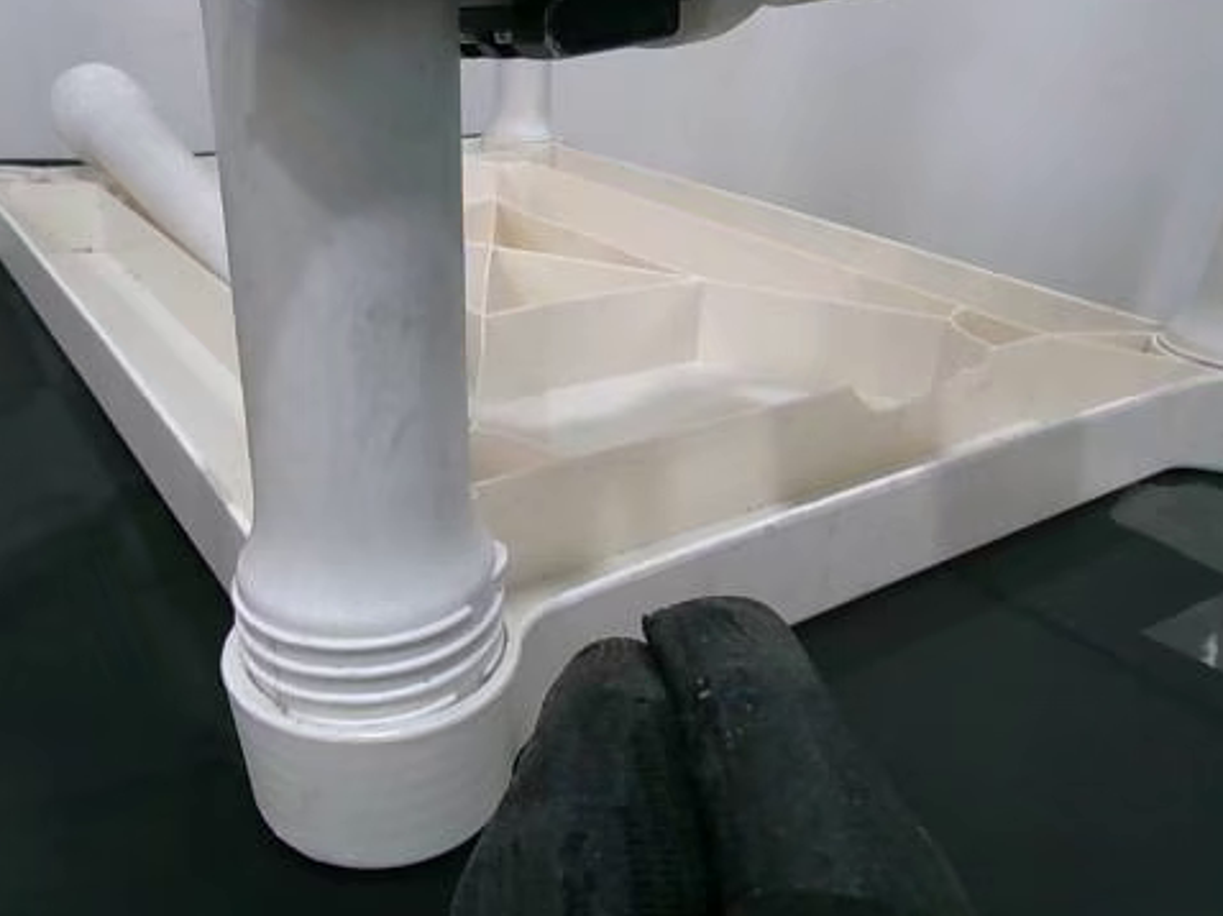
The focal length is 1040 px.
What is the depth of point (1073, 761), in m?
0.233
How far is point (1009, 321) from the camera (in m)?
0.375
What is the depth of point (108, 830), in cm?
20.0
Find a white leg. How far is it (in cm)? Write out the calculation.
Position in the image: (369, 592)
Endpoints: (245, 422), (465, 414)
Apparent span = √((465 − 245)² + (422 − 414)²) = 220 px
Actual span ≈ 3.3 cm
Distance = focal length × actual span ÷ apparent span = 1040 × 3.3 ÷ 220 = 15.6 cm
